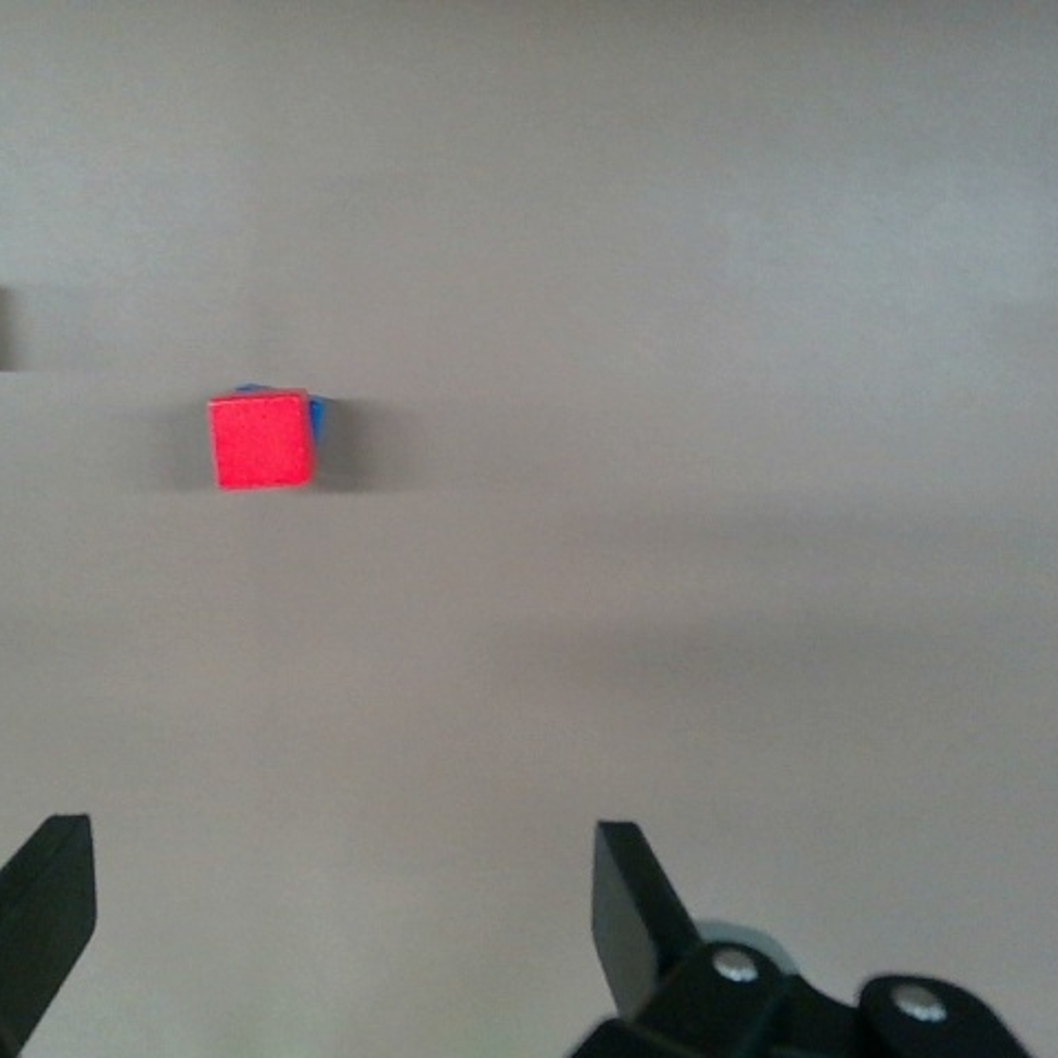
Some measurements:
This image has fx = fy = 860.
How far should the jaws open to grab the red block?

Approx. 54mm.

